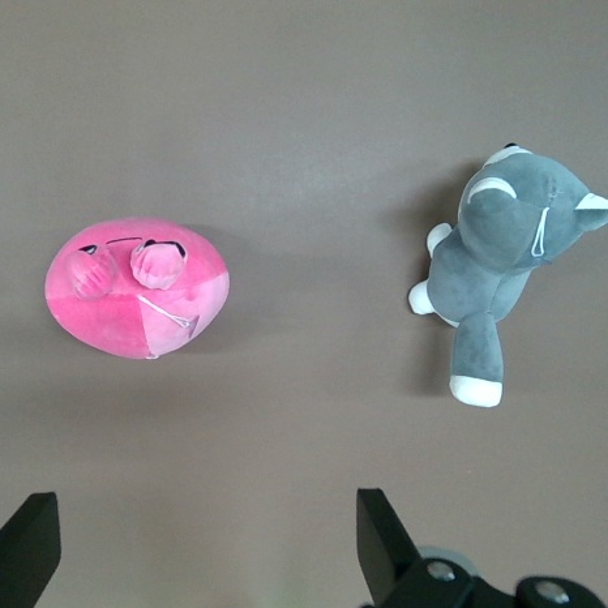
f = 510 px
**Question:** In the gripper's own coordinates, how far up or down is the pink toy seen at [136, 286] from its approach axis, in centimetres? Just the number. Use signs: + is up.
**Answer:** 5.1

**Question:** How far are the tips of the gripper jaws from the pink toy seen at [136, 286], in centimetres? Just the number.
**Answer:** 32.4

